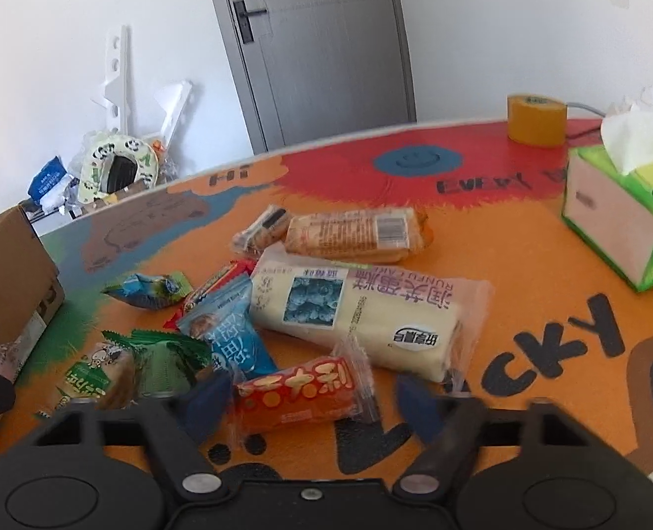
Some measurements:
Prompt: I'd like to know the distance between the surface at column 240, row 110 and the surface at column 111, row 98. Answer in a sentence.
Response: I'd say 2.1ft.

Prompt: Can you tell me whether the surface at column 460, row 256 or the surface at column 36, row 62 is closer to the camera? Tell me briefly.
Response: Looks like the surface at column 460, row 256.

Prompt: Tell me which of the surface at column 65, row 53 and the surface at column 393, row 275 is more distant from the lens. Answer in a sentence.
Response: That's the surface at column 65, row 53.

